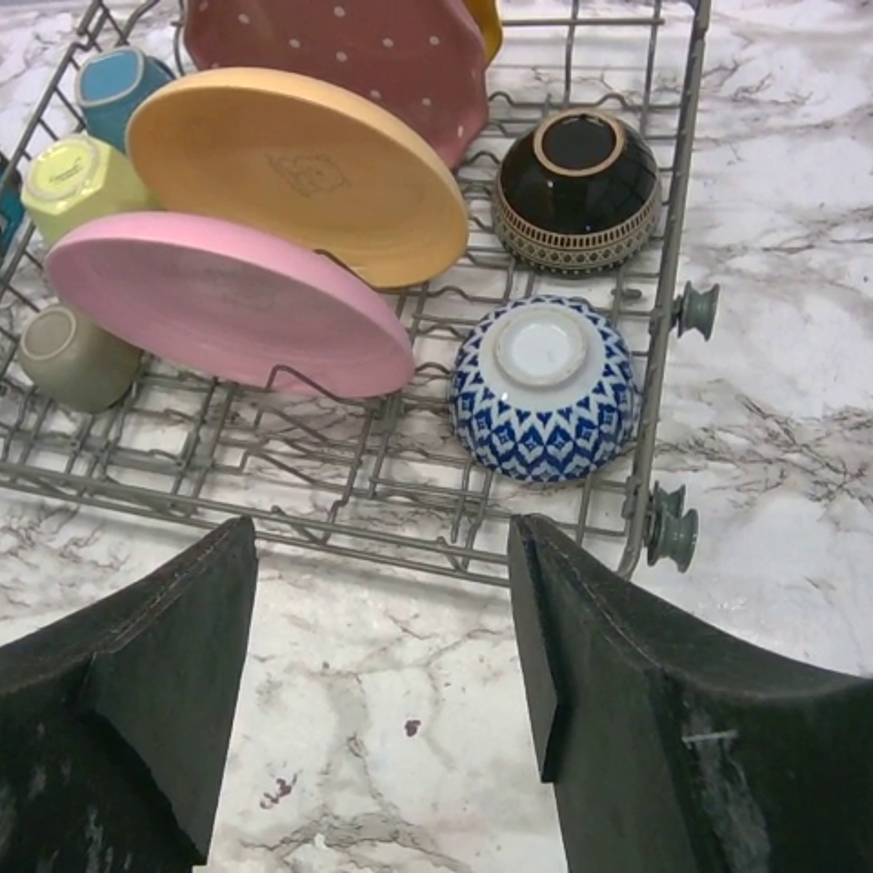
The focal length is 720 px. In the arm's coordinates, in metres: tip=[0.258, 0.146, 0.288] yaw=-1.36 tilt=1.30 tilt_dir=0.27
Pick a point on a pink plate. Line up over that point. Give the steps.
Pink plate: at (215, 295)
Spot straight below the gripper: (500, 675)
Gap right in the picture: about -0.135 m
Gap up in the picture: about 0.190 m
Picture right, in the arm's axes = (cos(yaw), sin(yaw)) = (cos(-1.36), sin(-1.36)) = (0.209, -0.978)
Picture up, in the arm's axes = (-sin(yaw), cos(yaw)) = (0.978, 0.209)
Move = gap right * picture right + gap up * picture up = -0.135 * (0.209, -0.978) + 0.190 * (0.978, 0.209) = (0.158, 0.172) m
New position = tip + move = (0.258, 0.146) + (0.158, 0.172) = (0.416, 0.318) m
Distance to move = sqrt(0.158^2 + 0.172^2) = 0.234 m
Lined up before moving (within 0.02 m)? 0.234 >= 0.02, so no
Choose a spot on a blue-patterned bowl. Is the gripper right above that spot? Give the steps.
Blue-patterned bowl: at (546, 399)
Spot straight below the gripper: (500, 675)
Gap right in the picture: about 0.038 m
Gap up in the picture: about 0.134 m
Picture right, in the arm's axes = (cos(yaw), sin(yaw)) = (cos(-1.36), sin(-1.36)) = (0.209, -0.978)
Picture up, in the arm's axes = (-sin(yaw), cos(yaw)) = (0.978, 0.209)
Move = gap right * picture right + gap up * picture up = 0.038 * (0.209, -0.978) + 0.134 * (0.978, 0.209) = (0.139, -0.009) m
New position = tip + move = (0.258, 0.146) + (0.139, -0.009) = (0.397, 0.137) m
Distance to move = sqrt(0.139^2 + (-0.009)^2) = 0.139 m
Lined up (within 0.02 m)? 0.139 >= 0.02, so no
